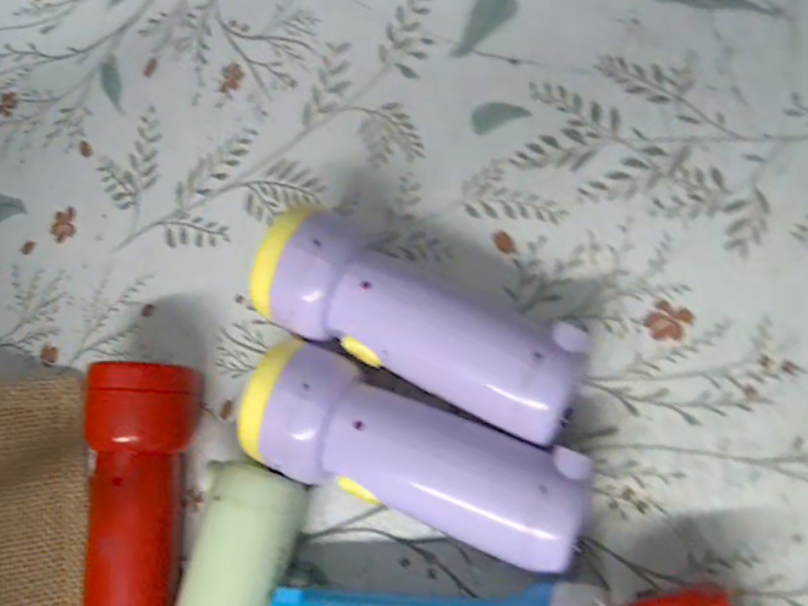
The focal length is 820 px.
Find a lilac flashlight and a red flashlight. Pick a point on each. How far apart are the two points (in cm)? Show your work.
Lilac flashlight: at (336, 292), depth ≈ 29.5 cm
Red flashlight: at (140, 399), depth ≈ 32.1 cm
Gap in the image plane ≈ 8.5 cm
Depth gap = 32.1 − 29.5 = 2.6 cm
Total distance = √(gap in the image plane² + depth gap²) = √(8.5² + 2.6²) = 8.9 cm
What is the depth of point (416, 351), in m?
0.28
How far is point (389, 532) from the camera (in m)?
0.31
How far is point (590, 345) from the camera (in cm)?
29.3
